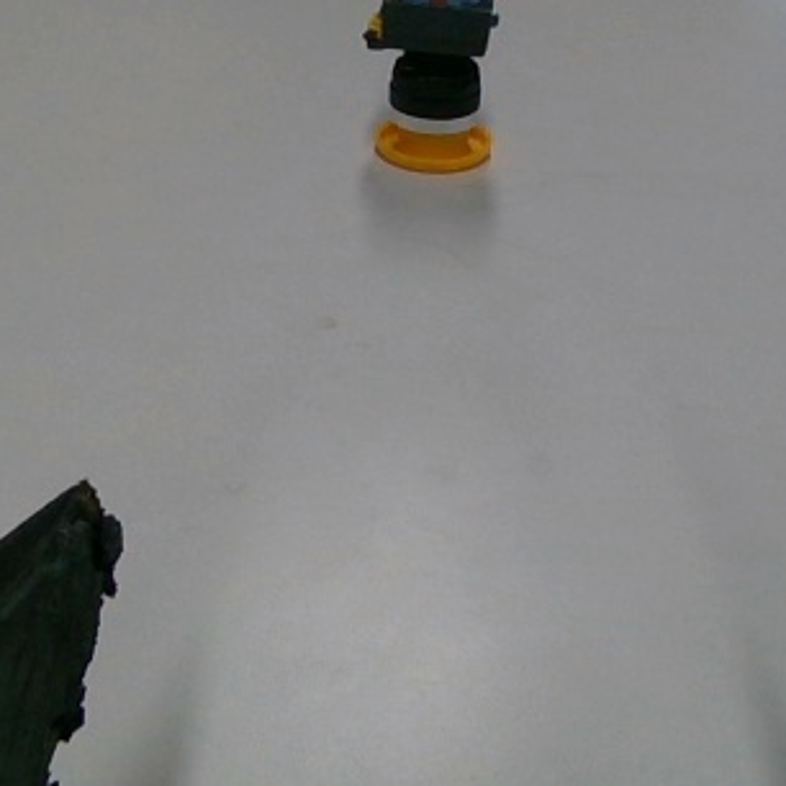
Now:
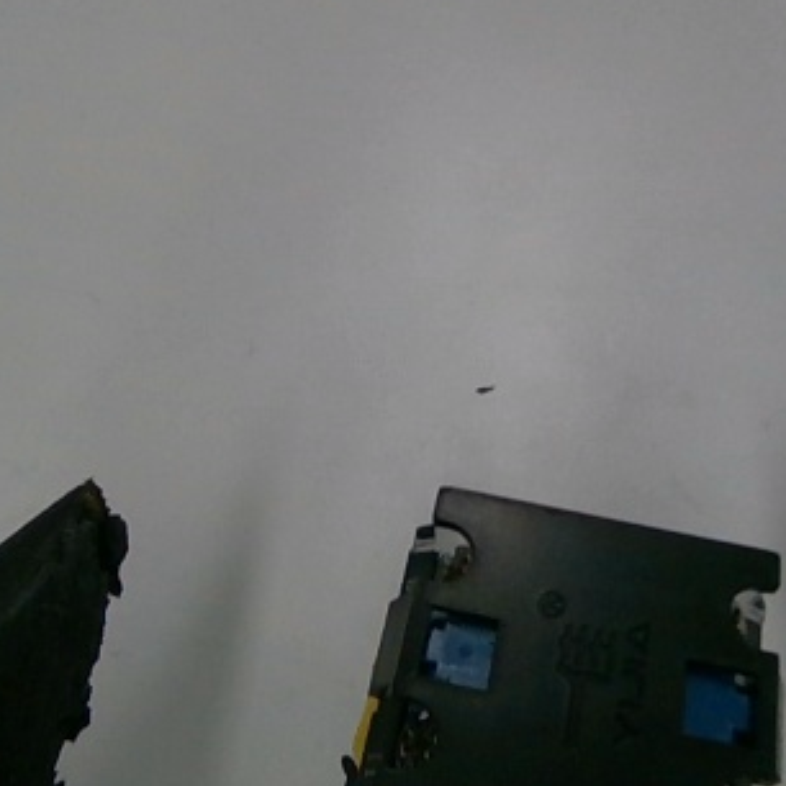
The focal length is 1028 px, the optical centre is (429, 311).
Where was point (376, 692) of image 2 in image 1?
out of view
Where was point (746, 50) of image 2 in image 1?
[514, 15]
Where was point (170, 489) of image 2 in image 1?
[250, 105]
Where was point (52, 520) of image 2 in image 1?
on the gripper
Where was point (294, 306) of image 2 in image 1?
[300, 68]
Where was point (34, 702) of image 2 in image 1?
on the gripper
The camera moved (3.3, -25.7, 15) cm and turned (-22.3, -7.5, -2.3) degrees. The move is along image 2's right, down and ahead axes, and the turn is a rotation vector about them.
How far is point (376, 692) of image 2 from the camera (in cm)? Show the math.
Same point in image 1: out of view, so can't triangulate
Estimated depth ≈ 9.1 cm
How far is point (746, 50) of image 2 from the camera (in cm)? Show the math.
Same point in image 1: (514, 15)
Lens distortion: small
Corrected for the turn = (514, 15) rotated by (22.3, 7.5, 2.3) degrees = (714, -510)
Shift in y = -510 - 50 = -560 px
Pixels from centre = -510 - 311 = -821 px
Depth = (focal length · move down - pixels from centre · move ahead) / shift = (1028 · (-25.7) - (-821) · 15) / (-560) = (-26419.6 - (-12315)) / (-560) = -14104.6 / (-560) = 25.2 cm
